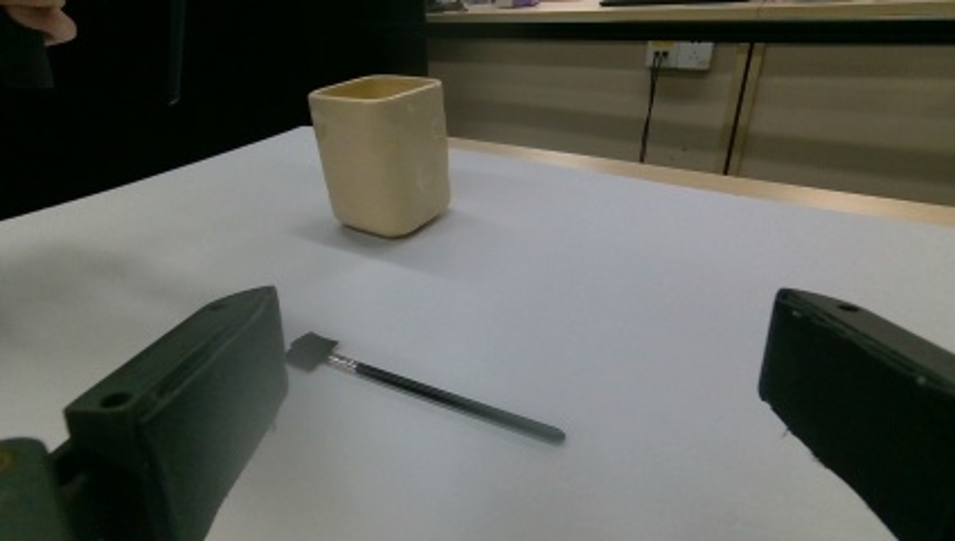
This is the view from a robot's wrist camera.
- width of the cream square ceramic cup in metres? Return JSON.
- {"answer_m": 0.096}
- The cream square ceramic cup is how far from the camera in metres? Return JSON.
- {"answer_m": 0.342}
